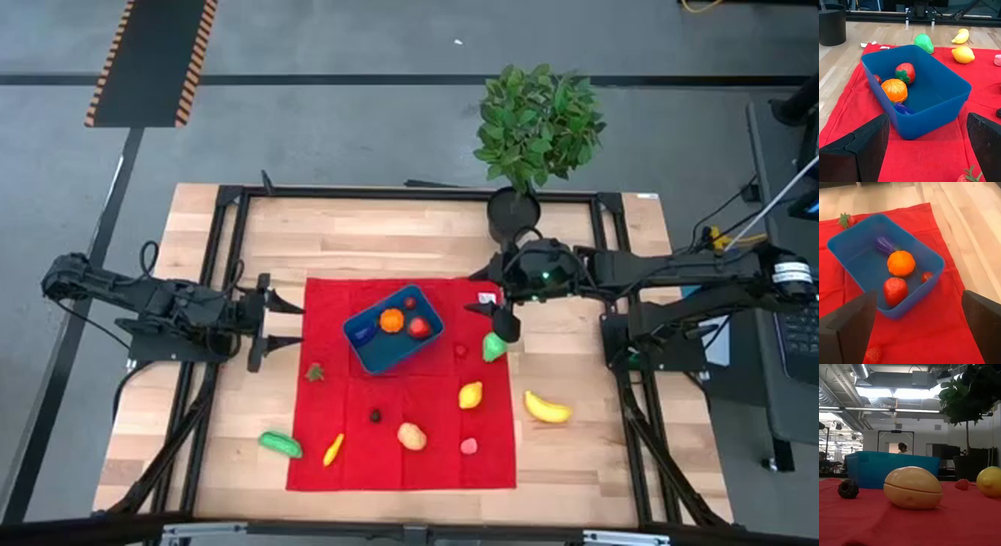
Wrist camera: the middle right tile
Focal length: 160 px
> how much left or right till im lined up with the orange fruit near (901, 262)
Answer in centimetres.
Left: 1.8 centimetres
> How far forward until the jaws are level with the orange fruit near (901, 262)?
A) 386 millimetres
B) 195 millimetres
B
